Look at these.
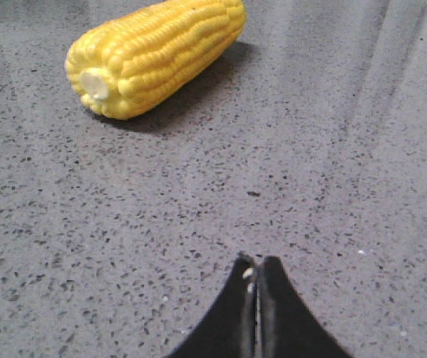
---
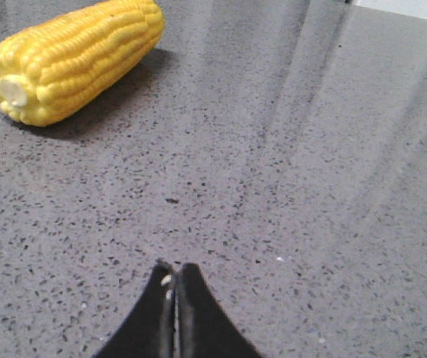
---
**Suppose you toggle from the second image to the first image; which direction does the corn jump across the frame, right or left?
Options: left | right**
right

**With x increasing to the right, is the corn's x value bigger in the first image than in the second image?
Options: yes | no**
yes

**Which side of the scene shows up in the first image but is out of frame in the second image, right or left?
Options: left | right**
left

